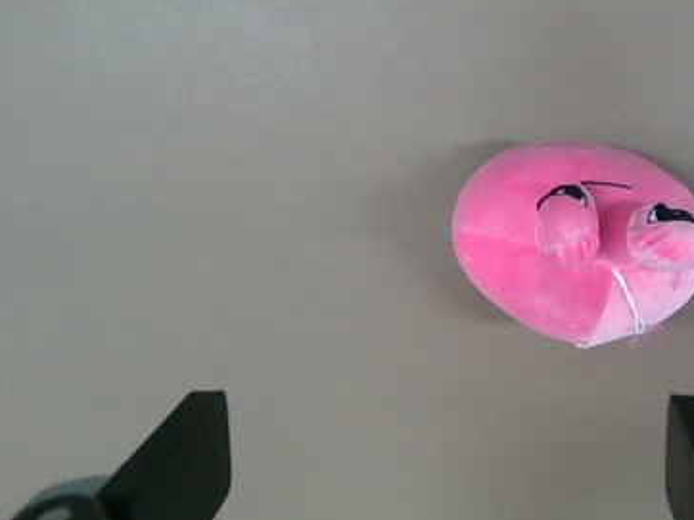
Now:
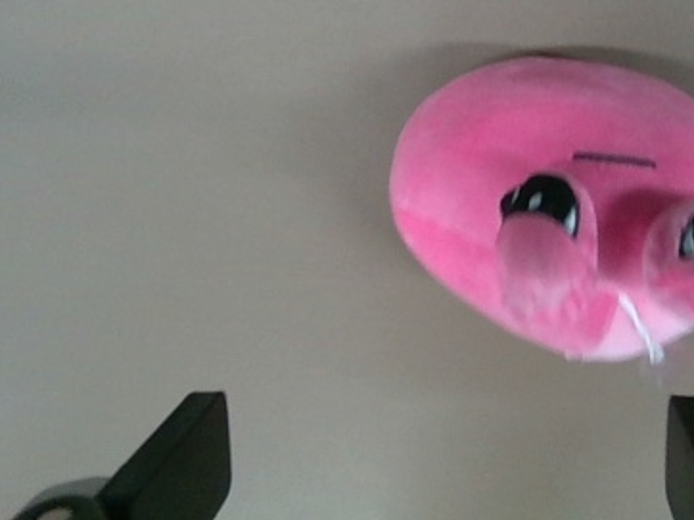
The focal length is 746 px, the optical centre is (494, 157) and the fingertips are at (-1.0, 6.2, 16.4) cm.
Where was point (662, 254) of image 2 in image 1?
[637, 224]
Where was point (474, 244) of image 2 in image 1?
[517, 245]
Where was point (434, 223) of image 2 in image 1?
[488, 237]
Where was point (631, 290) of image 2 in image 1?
[620, 266]
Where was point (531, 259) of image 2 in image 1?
[560, 214]
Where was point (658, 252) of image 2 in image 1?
[635, 224]
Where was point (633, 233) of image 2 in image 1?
[620, 224]
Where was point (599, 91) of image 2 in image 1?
[595, 150]
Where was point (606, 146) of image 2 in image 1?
[601, 177]
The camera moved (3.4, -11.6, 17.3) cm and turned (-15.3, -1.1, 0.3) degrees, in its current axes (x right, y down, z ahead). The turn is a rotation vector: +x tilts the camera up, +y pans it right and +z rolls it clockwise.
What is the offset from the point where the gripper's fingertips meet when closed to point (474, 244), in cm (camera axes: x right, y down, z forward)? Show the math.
Match in image 1: (517, 245)
Lens distortion: small
With the camera's turn undone = (517, 245) rotated by (15.3, 1.1, -0.3) degrees = (531, 44)
Disparity in y = 44 - 244 = -200 px
Pixels from centre = 44 - 157 = -113 px
Depth = (focal length × move down - pixels from centre × move ahead) / disparity = (746 × (-11.6) - (-113) × 17.3) / (-200) = (-8653.6 - (-1954.9)) / (-200) = -6698.7 / (-200) = 33.5 cm
Right of the camera = (x - centre x) × depth / focal length = (474 - 494) × 33.5 / 746 = -0.9 cm
Down from the camera = (y - centre y) × depth / focal length = (244 - 157) × 33.5 / 746 = 3.9 cm
From the fingertips = (right, down, depth) - fingertips = (-0.9, 3.9, 33.5) - (-1.0, 6.2, 16.4) = (0.1, -2.3, 17.1) cm
Would the fingertips close on that exact spot? no
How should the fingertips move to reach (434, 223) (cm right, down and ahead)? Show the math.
Match in image 1: (488, 237)
Lens distortion: small
With the camera's turn undone = (488, 237) rotated by (15.3, 1.1, -0.3) degrees = (502, 36)
Disparity in y = 36 - 223 = -187 px
Pixels from centre = 36 - 157 = -121 px
Depth = (focal length × move down - pixels from centre × move ahead) / disparity = (746 × (-11.6) - (-121) × 17.3) / (-187) = (-8653.6 - (-2093.3)) / (-187) = -6560.3 / (-187) = 35.1 cm
Right of the camera = (x - centre x) × depth / focal length = (434 - 494) × 35.1 / 746 = -2.8 cm
Down from the camera = (y - centre y) × depth / focal length = (223 - 157) × 35.1 / 746 = 3.1 cm
From the fingertips = (right, down, depth) - fingertips = (-2.8, 3.1, 35.1) - (-1.0, 6.2, 16.4) = (-1.8, -3.1, 18.7) cm
Would the fingertips close on that exact spot? no
